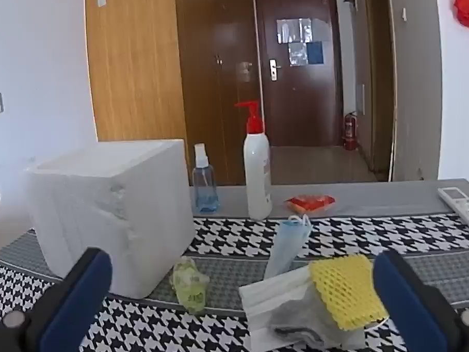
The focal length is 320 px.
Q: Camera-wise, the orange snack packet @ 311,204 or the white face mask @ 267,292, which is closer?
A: The white face mask
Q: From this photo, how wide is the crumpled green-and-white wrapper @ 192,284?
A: 5.2 centimetres
